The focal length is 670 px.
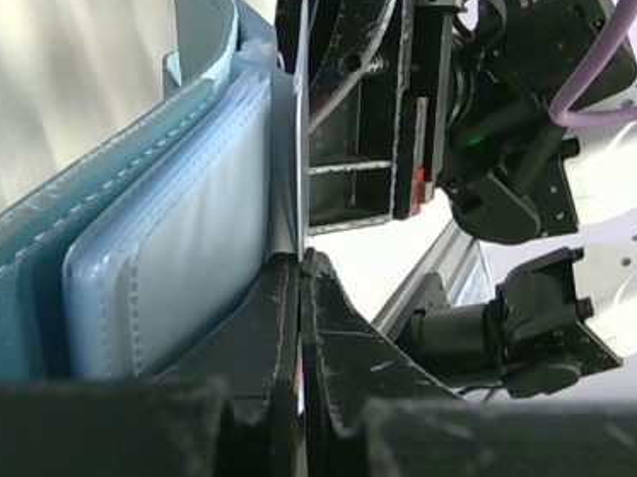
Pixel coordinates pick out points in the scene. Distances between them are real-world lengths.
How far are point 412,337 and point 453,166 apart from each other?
209 mm

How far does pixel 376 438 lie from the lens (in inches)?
1.34

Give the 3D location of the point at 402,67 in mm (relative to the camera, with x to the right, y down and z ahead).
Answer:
(32, -66, 253)

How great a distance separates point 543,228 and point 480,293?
1.424 ft

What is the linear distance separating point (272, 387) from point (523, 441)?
0.153ft

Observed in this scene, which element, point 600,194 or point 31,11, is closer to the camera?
point 31,11

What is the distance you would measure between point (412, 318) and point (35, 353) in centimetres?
45.8

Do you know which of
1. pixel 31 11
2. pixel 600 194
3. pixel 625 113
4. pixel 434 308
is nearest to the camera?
pixel 31 11

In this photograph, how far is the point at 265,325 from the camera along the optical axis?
0.328ft

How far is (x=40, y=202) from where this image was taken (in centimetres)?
9.2

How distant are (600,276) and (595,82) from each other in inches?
7.02

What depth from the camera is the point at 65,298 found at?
94 mm

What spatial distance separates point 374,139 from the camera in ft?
0.854

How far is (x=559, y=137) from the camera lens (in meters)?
0.323

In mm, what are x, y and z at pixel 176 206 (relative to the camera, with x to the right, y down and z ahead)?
(-23, -5, 110)

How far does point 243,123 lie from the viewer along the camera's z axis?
0.410 feet

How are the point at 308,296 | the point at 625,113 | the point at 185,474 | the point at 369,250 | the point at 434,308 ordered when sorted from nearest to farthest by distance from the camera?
the point at 185,474
the point at 308,296
the point at 625,113
the point at 369,250
the point at 434,308

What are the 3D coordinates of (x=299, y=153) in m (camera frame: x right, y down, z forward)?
(-0.004, -0.019, 0.143)

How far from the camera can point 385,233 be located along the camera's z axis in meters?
0.557

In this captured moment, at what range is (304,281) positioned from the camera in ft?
0.404

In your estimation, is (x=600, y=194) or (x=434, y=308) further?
(x=434, y=308)
